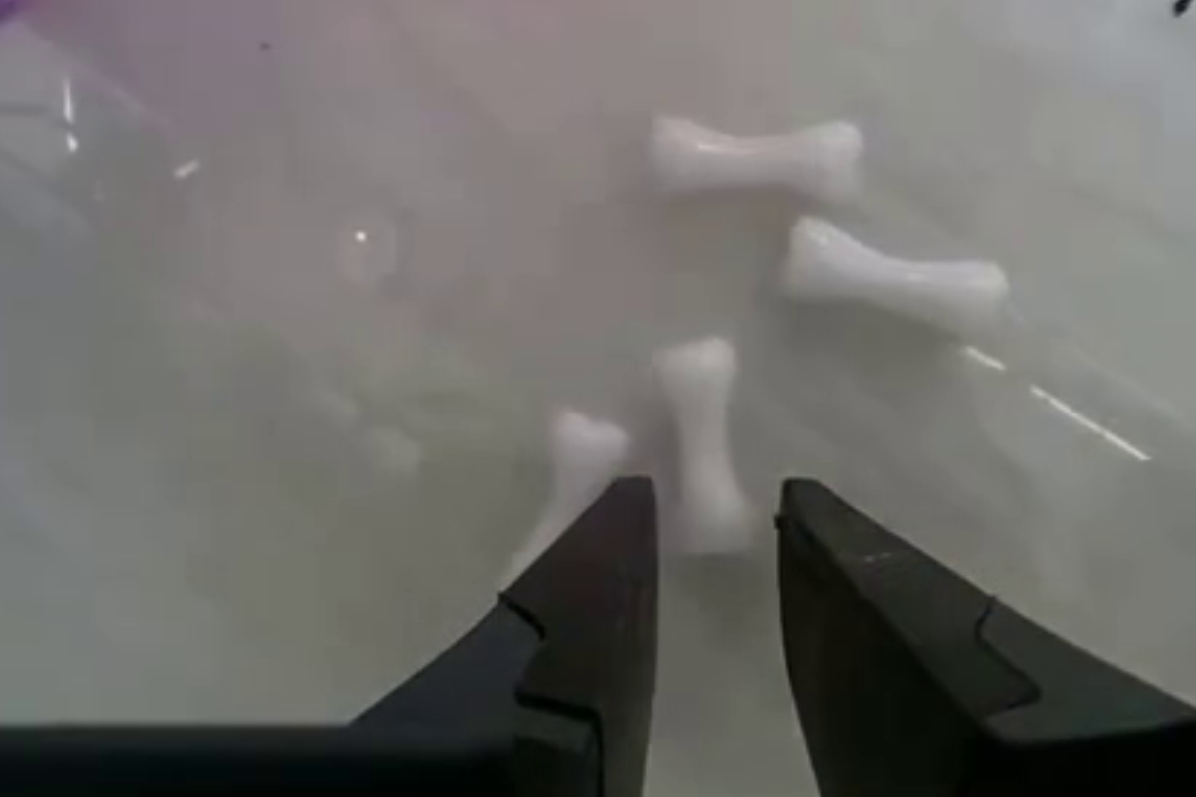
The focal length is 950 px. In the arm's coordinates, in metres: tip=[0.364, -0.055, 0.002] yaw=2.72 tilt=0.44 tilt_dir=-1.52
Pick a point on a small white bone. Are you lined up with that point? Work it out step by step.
Small white bone: at (938, 292)
Spot straight below the gripper: (743, 527)
Error right in the image: about 0.023 m
Error up in the image: about 0.028 m
Image right, in the arm's axes = (cos(yaw), sin(yaw)) = (cos(2.72), sin(2.72)) = (-0.912, 0.409)
Image up, in the arm's axes = (-sin(yaw), cos(yaw)) = (-0.409, -0.912)
Move = error right * image right + error up * image up = 0.023 * (-0.912, 0.409) + 0.028 * (-0.409, -0.912) = (-0.032, -0.016) m
Target = tip + move = (0.364, -0.055) + (-0.032, -0.016) = (0.332, -0.071) m
Distance to move = sqrt((-0.032)^2 + (-0.016)^2) = 0.036 m
Lined up (within 0.02 m)? 0.036 >= 0.02, so no
